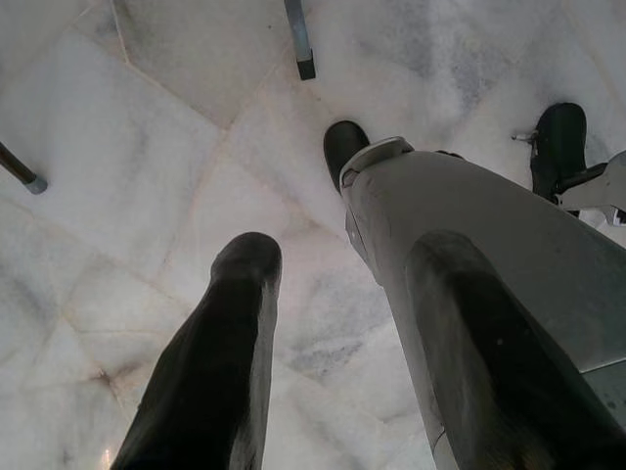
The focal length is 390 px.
<question>What distance is the spot at x=612, y=104 from the camera at? In cm, please. Leave out the unit.</question>
<answer>55.8</answer>
<question>Would the spot at x=347, y=117 be more than 92 cm from the camera in this shot?</question>
<answer>no</answer>
<question>Measure the spot at x=426, y=29 to the spot at x=496, y=108, straight line. In cm, please. Leave out the unit.</question>
<answer>14.9</answer>
<question>Which lies at the greater depth: the spot at x=479, y=284 or the spot at x=426, y=29?</question>
<answer>spot at x=426, y=29</answer>
